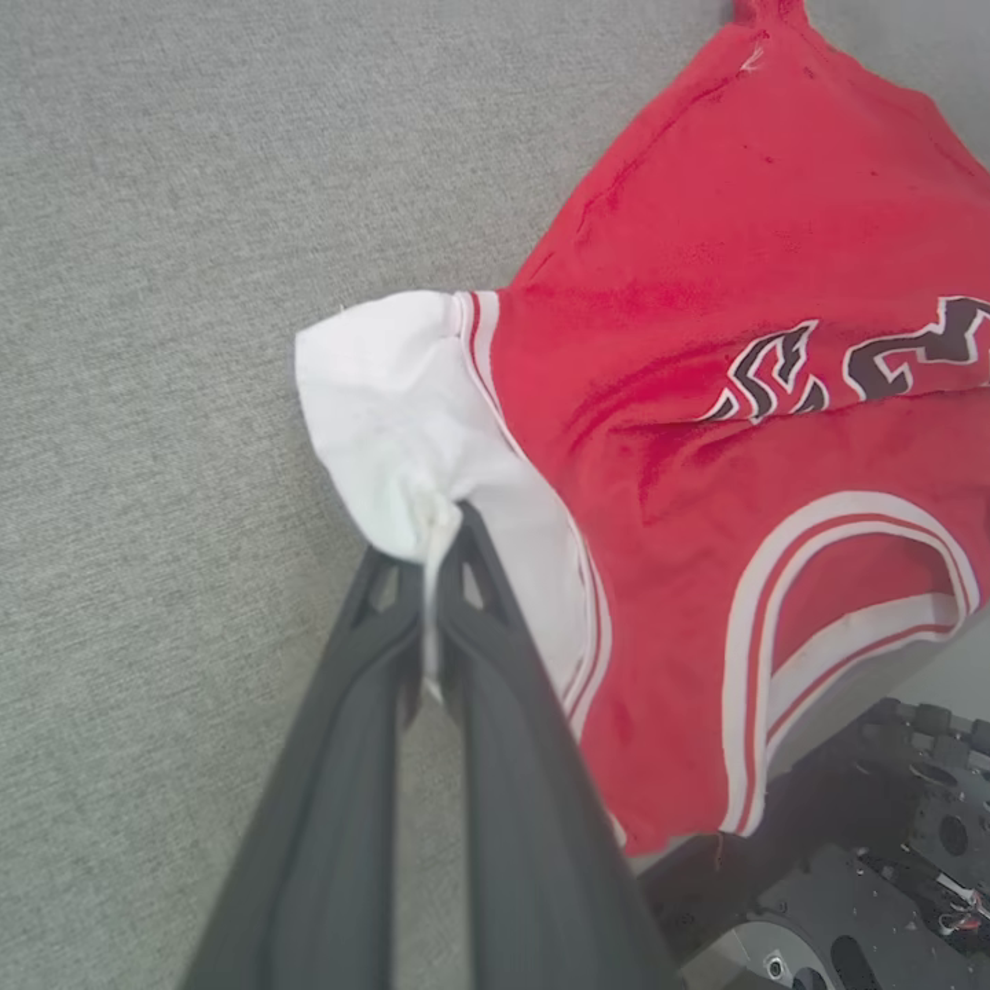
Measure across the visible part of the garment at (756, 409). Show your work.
Actual span ≈ 23.3 cm
Edge pixels: (575, 189), (946, 639)
Span in the image = √((946 − 575)² + (639 − 189)²) = 583 px
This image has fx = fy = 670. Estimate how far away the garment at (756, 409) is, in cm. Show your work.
Distance = focal length × actual span / span in the image = 670 × 23.3 / 583 = 26.8 cm
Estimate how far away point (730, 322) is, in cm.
23.6
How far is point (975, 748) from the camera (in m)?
0.45
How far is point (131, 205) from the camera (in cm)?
21.4
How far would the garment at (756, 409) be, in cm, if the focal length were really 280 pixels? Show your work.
Distance = focal length × actual span / span in the image = 280 × 23.3 / 583 = 11.2 cm
